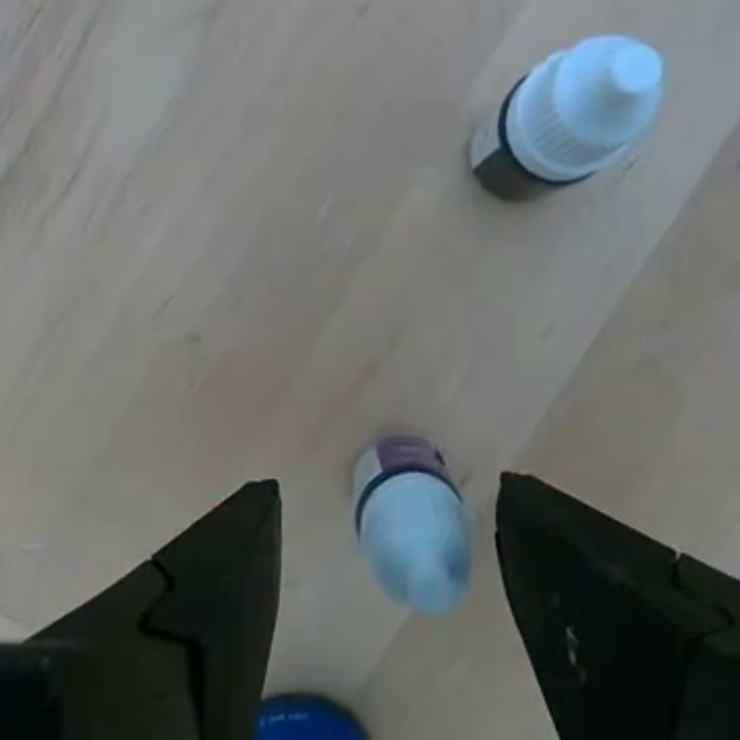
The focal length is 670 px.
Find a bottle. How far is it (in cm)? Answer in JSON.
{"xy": [578, 109], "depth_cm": 8.7}
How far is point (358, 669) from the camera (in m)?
0.135
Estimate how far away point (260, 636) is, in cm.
8.6
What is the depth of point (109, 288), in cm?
12.6
